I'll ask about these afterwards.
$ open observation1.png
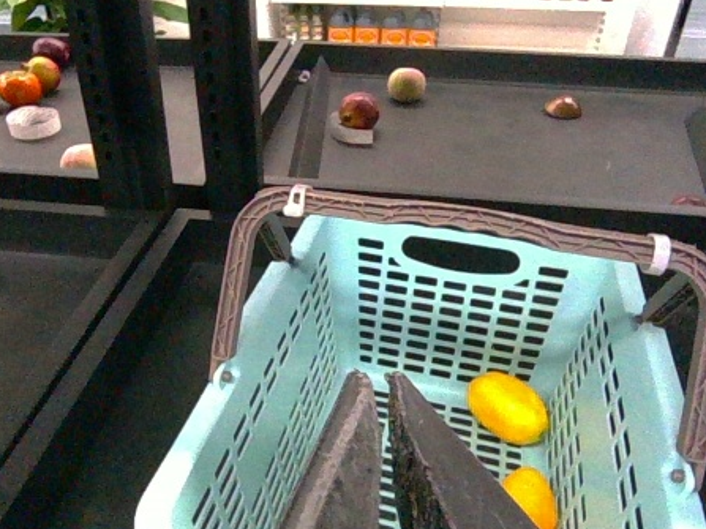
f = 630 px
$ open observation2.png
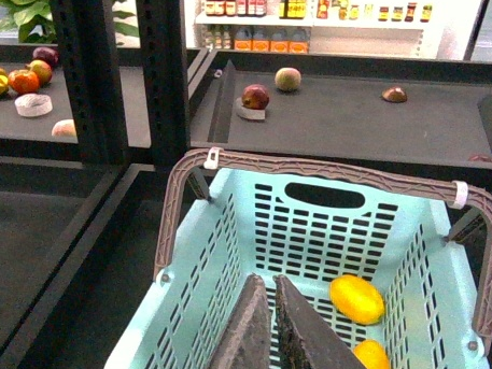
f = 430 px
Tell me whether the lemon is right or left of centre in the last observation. Right.
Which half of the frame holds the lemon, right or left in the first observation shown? Right.
